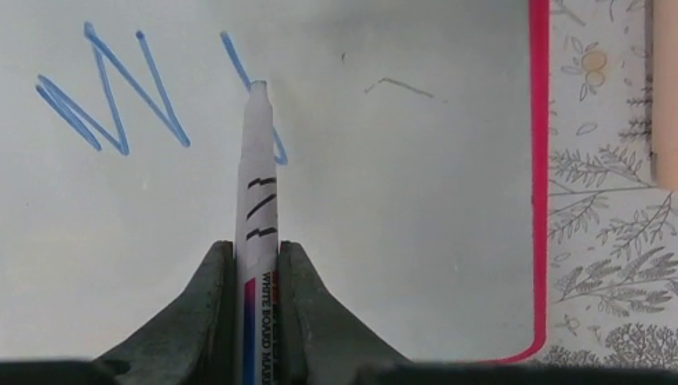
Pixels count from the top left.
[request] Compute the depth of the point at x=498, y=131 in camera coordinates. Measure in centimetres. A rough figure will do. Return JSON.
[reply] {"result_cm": 22}
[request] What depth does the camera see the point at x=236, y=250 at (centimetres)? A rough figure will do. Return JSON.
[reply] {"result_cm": 13}
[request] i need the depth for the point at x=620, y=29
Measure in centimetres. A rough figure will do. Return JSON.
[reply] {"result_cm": 36}
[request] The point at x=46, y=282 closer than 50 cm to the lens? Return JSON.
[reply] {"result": true}
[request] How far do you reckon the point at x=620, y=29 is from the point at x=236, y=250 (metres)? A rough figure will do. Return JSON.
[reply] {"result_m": 0.31}
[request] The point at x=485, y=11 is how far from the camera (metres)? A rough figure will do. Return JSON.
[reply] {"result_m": 0.18}
